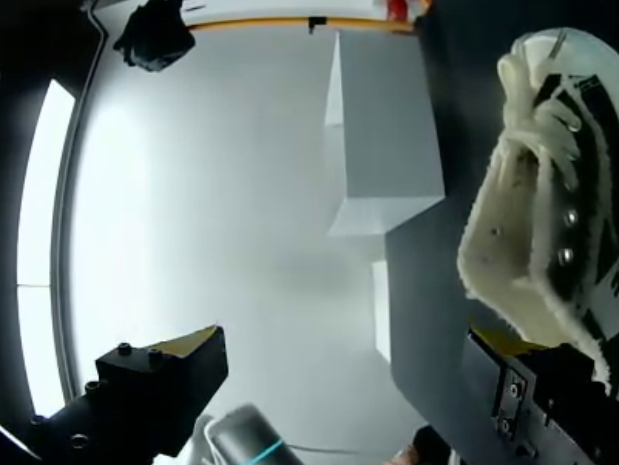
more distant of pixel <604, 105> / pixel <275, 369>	pixel <275, 369>
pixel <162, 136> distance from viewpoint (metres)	1.75
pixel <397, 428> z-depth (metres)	1.54
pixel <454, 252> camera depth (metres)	0.40
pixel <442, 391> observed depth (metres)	0.44
